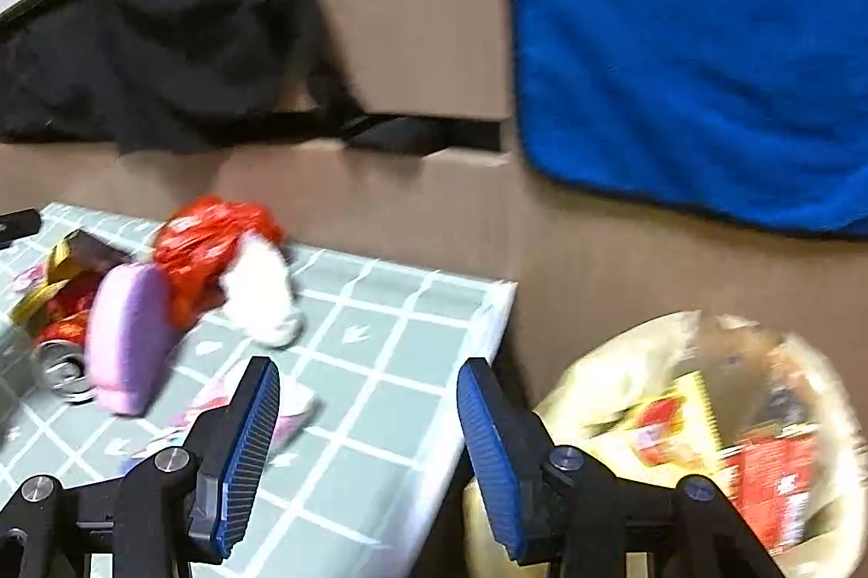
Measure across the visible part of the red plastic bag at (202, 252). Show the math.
Real size ≈ 8.7 cm
Opposite edges: (169, 285), (254, 203)
Apparent size = √((254 − 169)² + (285 − 203)²) = 118 px
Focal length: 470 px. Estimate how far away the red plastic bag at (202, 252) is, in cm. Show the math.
Depth = focal length × real size / apparent size = 470 × 8.7 / 118 = 34.7 cm
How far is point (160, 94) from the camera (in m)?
0.351
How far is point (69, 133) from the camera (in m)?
0.443
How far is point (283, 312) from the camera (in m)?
0.307
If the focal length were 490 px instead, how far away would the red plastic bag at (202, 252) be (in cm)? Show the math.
Depth = focal length × real size / apparent size = 490 × 8.7 / 118 = 36.1 cm
